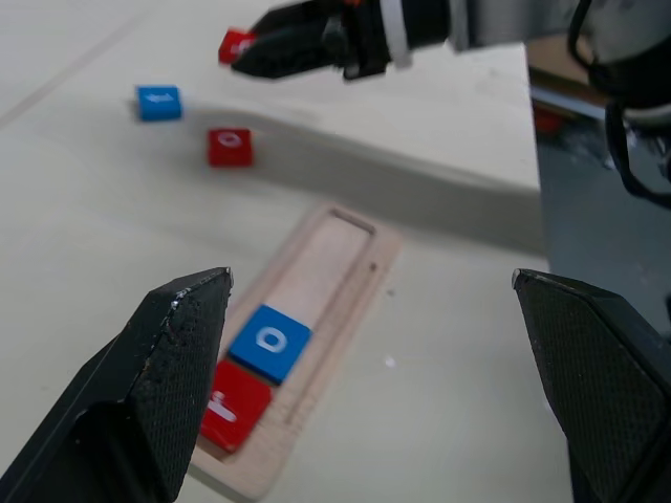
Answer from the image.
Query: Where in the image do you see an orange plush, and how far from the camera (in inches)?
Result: Can't see any orange plush
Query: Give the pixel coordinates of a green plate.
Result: No green plate in view
Query: Find the held tile. Give the pixel, then the depth in inches.
Result: (235, 45), 11.0 inches
